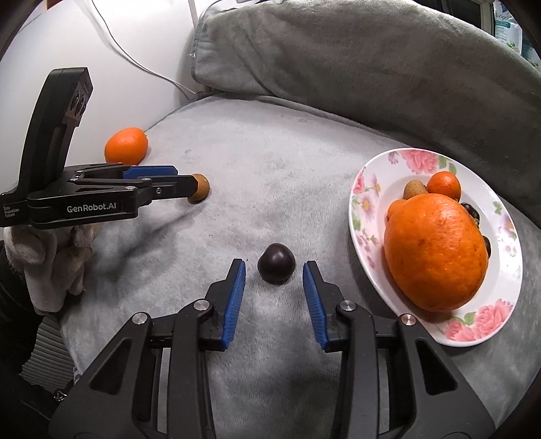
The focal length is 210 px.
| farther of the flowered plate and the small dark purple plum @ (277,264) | The flowered plate. |
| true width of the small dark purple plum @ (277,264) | 23 millimetres. |
